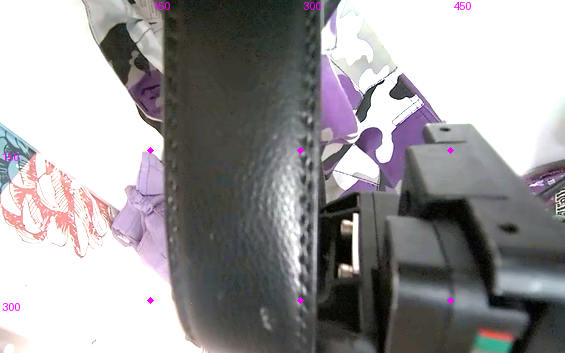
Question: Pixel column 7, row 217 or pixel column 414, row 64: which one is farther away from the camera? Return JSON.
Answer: {"estimate": "pixel column 7, row 217"}

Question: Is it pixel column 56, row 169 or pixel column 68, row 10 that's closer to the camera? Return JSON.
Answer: {"estimate": "pixel column 68, row 10"}

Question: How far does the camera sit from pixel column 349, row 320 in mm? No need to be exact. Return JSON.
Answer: {"estimate_mm": 74}

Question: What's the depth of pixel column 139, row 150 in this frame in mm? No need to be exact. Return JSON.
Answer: {"estimate_mm": 427}

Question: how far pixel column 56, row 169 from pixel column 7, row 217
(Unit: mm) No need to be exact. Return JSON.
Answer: {"estimate_mm": 111}

